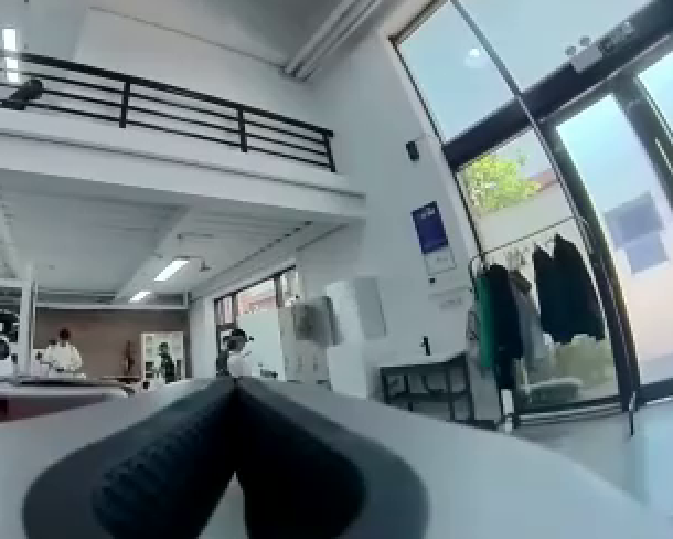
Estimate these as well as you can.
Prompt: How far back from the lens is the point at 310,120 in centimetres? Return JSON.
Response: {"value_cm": 360}

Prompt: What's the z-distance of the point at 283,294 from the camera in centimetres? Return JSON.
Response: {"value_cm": 462}

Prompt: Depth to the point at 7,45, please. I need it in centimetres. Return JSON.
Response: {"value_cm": 224}

